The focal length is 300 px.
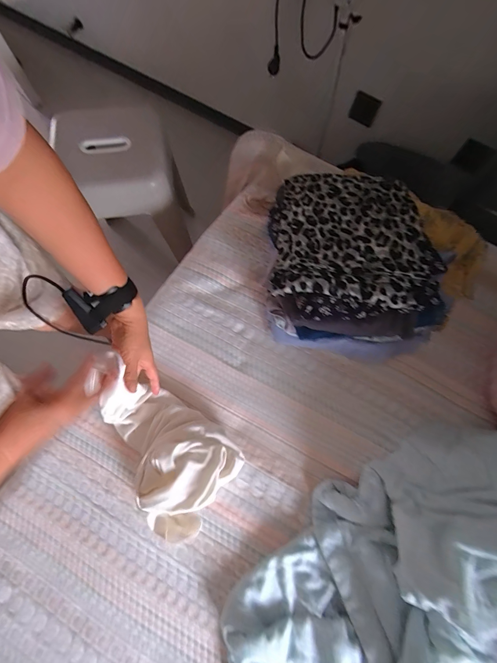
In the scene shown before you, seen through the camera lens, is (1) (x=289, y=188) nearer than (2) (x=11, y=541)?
No

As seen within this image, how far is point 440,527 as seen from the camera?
0.418 metres

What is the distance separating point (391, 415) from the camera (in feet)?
1.827

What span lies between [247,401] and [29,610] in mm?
463

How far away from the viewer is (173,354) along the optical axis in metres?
0.591

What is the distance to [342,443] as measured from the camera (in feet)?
1.775

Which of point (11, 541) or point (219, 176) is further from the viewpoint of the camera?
point (219, 176)

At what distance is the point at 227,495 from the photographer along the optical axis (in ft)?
1.683

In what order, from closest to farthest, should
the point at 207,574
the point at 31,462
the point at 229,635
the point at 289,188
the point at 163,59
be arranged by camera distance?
the point at 229,635 → the point at 207,574 → the point at 31,462 → the point at 289,188 → the point at 163,59

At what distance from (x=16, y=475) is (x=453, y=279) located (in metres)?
0.922

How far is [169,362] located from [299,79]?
92.7 centimetres

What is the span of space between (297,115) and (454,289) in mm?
828

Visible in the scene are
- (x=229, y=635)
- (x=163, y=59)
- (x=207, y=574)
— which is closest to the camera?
(x=229, y=635)

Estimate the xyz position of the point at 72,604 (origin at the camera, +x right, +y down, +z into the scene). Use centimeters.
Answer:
(-27.5, 42.7, 46.1)

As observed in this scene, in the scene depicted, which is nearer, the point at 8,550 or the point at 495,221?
the point at 8,550

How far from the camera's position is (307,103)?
963mm

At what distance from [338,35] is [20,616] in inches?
50.83

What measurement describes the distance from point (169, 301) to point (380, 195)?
47.4 cm

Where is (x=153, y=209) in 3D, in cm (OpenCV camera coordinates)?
(-25.5, -32.8, 79.0)

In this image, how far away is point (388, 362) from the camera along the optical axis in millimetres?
583

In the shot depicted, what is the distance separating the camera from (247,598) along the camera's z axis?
44.9 cm

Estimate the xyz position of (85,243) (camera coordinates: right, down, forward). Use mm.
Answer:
(-194, -105, 352)

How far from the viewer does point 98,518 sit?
49.8 cm
